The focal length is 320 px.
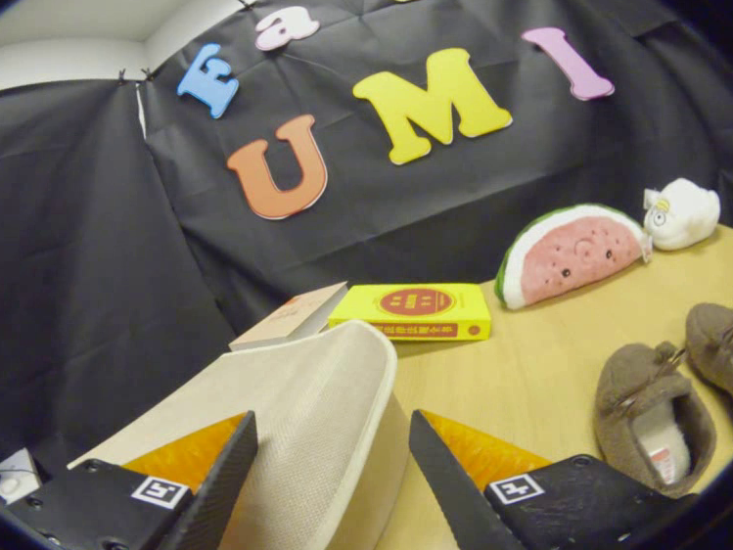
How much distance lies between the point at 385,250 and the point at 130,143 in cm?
106.7

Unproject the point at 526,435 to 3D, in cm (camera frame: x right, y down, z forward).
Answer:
(15.7, 17.6, 23.5)

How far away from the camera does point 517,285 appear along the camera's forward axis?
1.615 feet

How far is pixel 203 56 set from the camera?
0.797m

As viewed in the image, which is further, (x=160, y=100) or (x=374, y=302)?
(x=160, y=100)

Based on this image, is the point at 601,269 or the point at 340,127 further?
the point at 340,127

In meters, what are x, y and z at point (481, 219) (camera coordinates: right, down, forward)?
(0.300, -0.162, 0.767)

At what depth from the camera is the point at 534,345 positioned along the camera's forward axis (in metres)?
0.384

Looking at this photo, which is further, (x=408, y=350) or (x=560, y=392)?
(x=408, y=350)

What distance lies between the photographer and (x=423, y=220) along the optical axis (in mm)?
808

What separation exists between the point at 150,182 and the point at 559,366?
1.282 meters

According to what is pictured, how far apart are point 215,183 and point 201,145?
0.622 feet

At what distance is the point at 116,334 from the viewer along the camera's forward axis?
68.3cm

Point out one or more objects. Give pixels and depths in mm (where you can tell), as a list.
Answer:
- wooden table (539, 367): 333 mm
- watermelon-slice plush (573, 254): 441 mm
- tan book (290, 317)
- yellow book (415, 309): 504 mm
- white plush (680, 212)

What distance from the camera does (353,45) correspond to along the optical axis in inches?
27.18

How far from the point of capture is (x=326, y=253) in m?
0.903

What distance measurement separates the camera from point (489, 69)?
630 millimetres

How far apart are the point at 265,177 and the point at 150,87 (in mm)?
841
